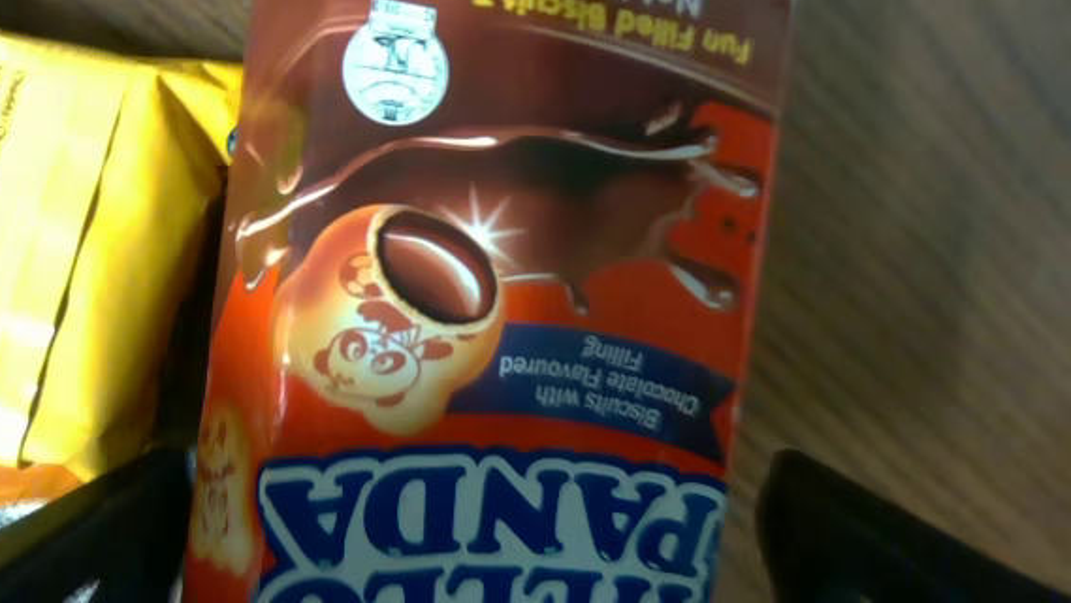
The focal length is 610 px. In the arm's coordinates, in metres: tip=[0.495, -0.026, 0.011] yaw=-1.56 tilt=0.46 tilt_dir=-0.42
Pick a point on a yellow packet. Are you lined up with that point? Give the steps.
Yellow packet: pixel (44, 157)
Going straight down, the gripper lands at: (466, 481)
Gap right in the picture ≈ -0.056 m
Gap up in the picture ≈ 0.049 m
Picture right, in the arm's axes = (cos(yaw), sin(yaw)) = (cos(-1.56), sin(-1.56)) = (0.011, -1.000)
Picture up, in the arm's axes = (-sin(yaw), cos(yaw)) = (1.000, 0.011)
Move = gap right × picture right + gap up × picture up = -0.056 × (0.011, -1.000) + 0.049 × (1.000, 0.011) = (0.048, 0.057) m
Target = tip + move = (0.495, -0.026) + (0.048, 0.057) = (0.543, 0.031) m
Length of the move = √(0.048² + 0.057²) = 0.075 m
Lined up (within 0.02 m)? 0.075 ≥ 0.02, so no
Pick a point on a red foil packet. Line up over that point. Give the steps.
Red foil packet: pixel (503, 170)
Going straight down, the gripper lands at: (466, 481)
Gap right in the picture ≈ -0.002 m
Gap up in the picture ≈ 0.046 m
Picture right, in the arm's axes = (cos(yaw), sin(yaw)) = (cos(-1.56), sin(-1.56)) = (0.011, -1.000)
Picture up, in the arm's axes = (-sin(yaw), cos(yaw)) = (1.000, 0.011)
Move = gap right × picture right + gap up × picture up = -0.002 × (0.011, -1.000) + 0.046 × (1.000, 0.011) = (0.046, 0.003) m
Target = tip + move = (0.495, -0.026) + (0.046, 0.003) = (0.541, -0.023) m
Length of the move = √(0.046² + 0.003²) = 0.046 m
Lined up to begin with (within 0.02 m)? 0.046 ≥ 0.02, so no
